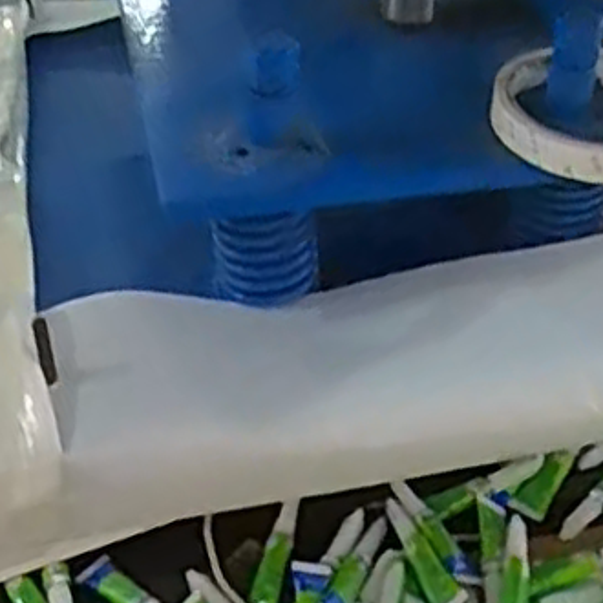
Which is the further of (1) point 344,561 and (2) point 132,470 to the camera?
(1) point 344,561

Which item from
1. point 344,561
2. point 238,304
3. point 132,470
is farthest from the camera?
point 344,561

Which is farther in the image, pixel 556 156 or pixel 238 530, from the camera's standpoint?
pixel 238 530

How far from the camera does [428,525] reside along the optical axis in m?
0.579

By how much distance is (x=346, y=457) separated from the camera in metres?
0.445

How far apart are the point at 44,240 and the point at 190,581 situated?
0.192m

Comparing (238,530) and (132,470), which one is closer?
(132,470)

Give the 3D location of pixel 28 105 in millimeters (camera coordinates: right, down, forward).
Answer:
(-151, -109, 593)

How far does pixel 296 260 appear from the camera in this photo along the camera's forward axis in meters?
0.472

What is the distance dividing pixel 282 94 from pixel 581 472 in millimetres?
308

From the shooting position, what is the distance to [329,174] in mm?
448

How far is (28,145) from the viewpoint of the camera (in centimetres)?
56.5

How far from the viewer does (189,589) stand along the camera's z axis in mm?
558

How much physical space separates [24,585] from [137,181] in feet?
0.699

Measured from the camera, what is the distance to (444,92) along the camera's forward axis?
49.7 centimetres

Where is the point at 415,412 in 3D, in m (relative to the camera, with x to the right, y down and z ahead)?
(0.047, 0.046, 0.446)

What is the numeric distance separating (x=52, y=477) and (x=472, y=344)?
0.181 metres

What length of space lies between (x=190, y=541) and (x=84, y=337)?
160 millimetres

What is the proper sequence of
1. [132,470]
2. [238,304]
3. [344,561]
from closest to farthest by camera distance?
1. [132,470]
2. [238,304]
3. [344,561]

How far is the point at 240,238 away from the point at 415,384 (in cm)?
9.7

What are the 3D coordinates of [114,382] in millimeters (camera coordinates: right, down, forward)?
(-76, 33, 443)

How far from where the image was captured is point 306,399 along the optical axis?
445mm

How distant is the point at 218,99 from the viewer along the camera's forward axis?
477mm
